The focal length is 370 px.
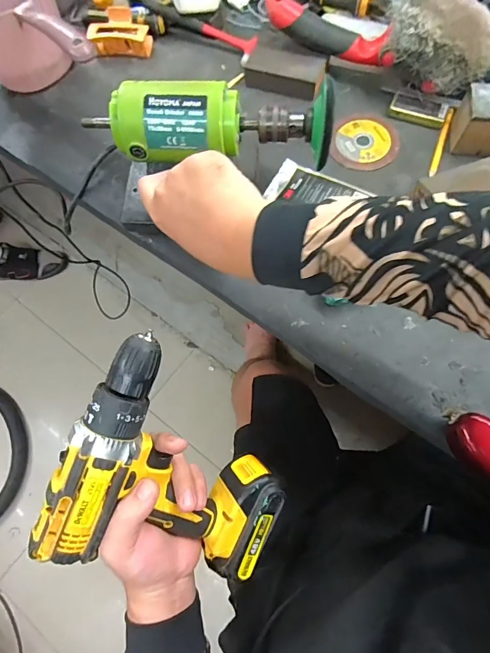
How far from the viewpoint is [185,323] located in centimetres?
122.0

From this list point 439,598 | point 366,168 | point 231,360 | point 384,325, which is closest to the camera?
point 439,598

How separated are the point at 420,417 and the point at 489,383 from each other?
0.080m

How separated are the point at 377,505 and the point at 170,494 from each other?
0.884ft

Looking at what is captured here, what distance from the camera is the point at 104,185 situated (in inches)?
19.41

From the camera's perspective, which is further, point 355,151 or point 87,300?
point 87,300

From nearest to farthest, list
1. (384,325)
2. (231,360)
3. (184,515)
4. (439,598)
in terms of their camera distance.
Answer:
(439,598), (184,515), (384,325), (231,360)

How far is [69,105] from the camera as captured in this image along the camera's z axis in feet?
1.792

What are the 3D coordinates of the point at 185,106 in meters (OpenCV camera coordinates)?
(-0.056, -0.204, 0.355)

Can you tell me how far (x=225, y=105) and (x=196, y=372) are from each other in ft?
2.925

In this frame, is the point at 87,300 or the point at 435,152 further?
the point at 87,300

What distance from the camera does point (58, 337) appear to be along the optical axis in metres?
1.222

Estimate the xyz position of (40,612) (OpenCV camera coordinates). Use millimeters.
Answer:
(-566, 795, 1005)

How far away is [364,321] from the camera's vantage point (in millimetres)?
403

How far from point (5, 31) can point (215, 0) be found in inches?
10.84

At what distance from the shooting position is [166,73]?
55.9 cm

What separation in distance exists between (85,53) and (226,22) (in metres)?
0.261

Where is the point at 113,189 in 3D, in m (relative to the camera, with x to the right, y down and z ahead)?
(-0.171, -0.177, 0.493)

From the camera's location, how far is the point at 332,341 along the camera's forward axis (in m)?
0.397

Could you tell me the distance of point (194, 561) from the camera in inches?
13.86

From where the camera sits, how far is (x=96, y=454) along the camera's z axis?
0.288 metres

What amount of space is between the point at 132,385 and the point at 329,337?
21.0 cm

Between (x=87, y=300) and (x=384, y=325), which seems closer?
(x=384, y=325)
